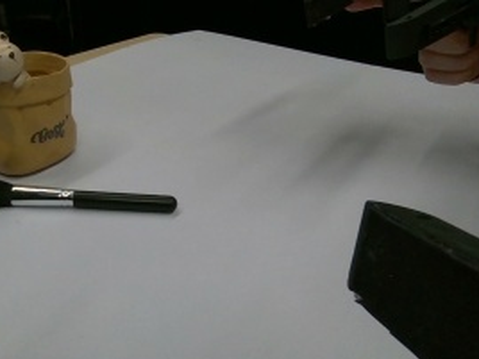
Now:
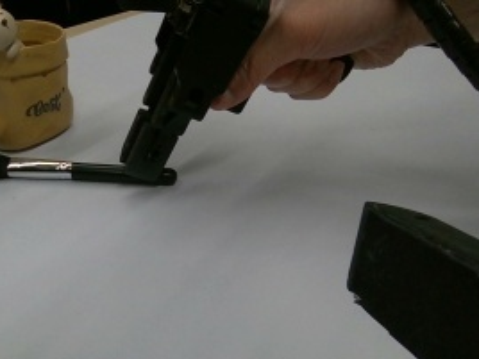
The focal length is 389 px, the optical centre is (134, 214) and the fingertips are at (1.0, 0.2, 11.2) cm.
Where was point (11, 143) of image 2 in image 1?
[16, 168]
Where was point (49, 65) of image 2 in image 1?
[53, 94]
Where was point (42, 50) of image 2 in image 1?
[47, 81]
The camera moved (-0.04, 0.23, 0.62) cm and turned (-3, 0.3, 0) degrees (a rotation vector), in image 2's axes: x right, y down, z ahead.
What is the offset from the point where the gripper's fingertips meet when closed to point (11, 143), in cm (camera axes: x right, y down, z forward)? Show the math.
Match in image 1: (16, 168)
Lens distortion: small
Without the rotation = (16, 168) rotated by (3, -0.3, 0) degrees = (13, 147)
Disparity in y = 147 - 143 = 4 px, too small to triangulate
Depth by eye ≈ 29.8 cm
Right of the camera = (x - centre x) · depth / focal length = (11 - 134) · 29.8 / 389 = -9.4 cm
Down from the camera = (y - centre y) · depth / focal length = (143 - 214) · 29.8 / 389 = -5.4 cm
From the fingertips = (right, down, depth) - fingertips = (-9.4, -5.4, 29.8) - (1.0, 0.2, 11.2) = (-10.4, -5.6, 18.6) cm
Between the fingers? no
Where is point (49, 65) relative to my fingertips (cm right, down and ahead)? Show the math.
Match in image 1: (53, 94)
Lens distortion: small
Without the rotation = (53, 94) rotated by (3, -0.3, 0) degrees = (49, 71)
Disparity in y = 71 - 65 = 6 px, too small to triangulate
Depth by eye ≈ 28.3 cm
Right of the camera = (x - centre x) · depth / focal length = (49 - 134) · 28.3 / 389 = -6.2 cm
Down from the camera = (y - centre y) · depth / focal length = (65 - 214) · 28.3 / 389 = -10.8 cm
From the fingertips = (right, down, depth) - fingertips = (-6.2, -10.8, 28.3) - (1.0, 0.2, 11.2) = (-7.2, -11.0, 17.1) cm
Between the fingers? no
